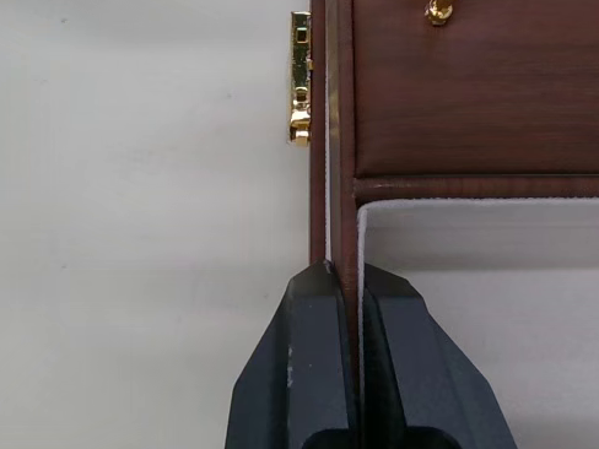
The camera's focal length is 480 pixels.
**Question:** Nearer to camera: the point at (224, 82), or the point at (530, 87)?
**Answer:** point at (530, 87)

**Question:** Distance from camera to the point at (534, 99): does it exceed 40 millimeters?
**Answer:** yep

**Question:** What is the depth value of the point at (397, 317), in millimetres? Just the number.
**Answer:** 71

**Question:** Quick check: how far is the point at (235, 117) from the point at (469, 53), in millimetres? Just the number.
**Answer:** 105

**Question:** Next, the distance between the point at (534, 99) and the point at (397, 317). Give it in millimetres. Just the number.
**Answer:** 48

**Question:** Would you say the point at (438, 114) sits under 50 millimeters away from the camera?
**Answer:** nope

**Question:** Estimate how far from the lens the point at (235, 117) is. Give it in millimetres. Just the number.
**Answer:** 176

